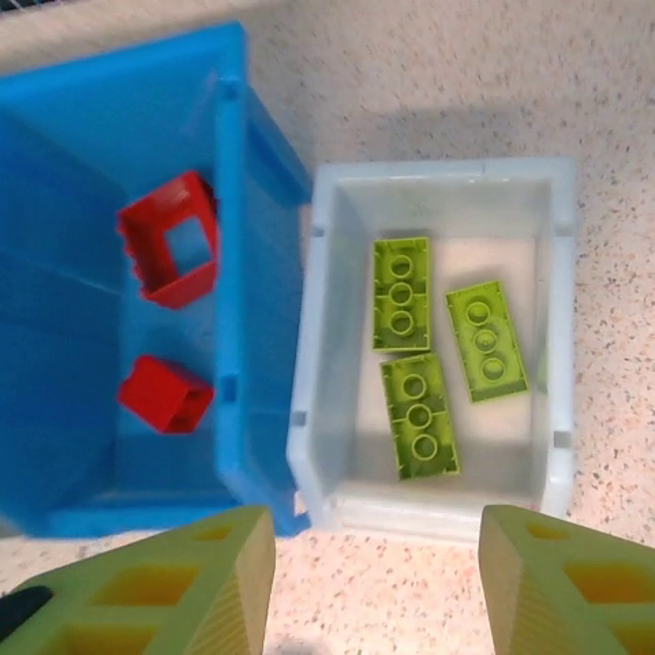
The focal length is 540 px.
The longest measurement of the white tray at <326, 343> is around 18 centimetres.
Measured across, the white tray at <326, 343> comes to 12 centimetres.
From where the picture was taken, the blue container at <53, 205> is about 31 centimetres away.
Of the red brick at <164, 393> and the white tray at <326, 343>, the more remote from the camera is the red brick.
